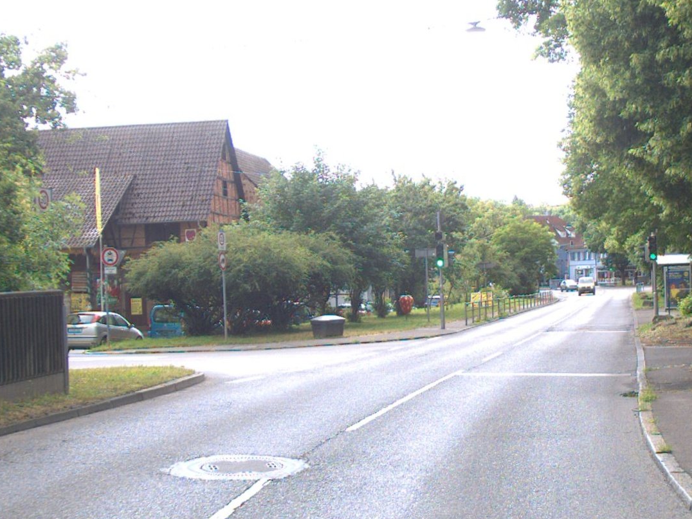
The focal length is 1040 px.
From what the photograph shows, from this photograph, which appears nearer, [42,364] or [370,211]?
[42,364]

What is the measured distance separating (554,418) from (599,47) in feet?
19.1

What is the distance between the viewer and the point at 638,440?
35.1ft

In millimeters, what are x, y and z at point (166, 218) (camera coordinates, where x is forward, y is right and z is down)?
(57293, -9680, -2123)

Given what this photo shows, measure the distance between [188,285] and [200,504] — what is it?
95.9 ft

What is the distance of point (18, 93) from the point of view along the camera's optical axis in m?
15.9

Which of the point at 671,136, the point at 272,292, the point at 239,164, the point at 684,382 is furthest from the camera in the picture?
the point at 239,164

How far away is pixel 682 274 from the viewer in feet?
167

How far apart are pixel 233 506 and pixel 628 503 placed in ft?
9.59

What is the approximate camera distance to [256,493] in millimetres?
7805

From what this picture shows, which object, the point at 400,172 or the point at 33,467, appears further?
the point at 400,172

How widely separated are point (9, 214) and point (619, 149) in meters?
10.1

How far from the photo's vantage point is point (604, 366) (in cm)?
2132

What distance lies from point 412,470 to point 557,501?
1.63m

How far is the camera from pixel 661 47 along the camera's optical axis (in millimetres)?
14428

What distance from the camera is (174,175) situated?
194 ft

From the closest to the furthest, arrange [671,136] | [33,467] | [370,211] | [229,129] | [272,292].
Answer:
[33,467], [671,136], [272,292], [370,211], [229,129]

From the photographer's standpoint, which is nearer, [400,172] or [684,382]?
[684,382]

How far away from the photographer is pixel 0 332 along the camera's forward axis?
11.8m

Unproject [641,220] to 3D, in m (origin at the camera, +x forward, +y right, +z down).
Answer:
(41.04, 11.88, -1.49)

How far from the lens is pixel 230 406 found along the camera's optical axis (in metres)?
14.2

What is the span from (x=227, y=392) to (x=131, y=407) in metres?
2.91

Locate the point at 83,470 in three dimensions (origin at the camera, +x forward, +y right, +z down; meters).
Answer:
(8.98, -2.22, 1.71)
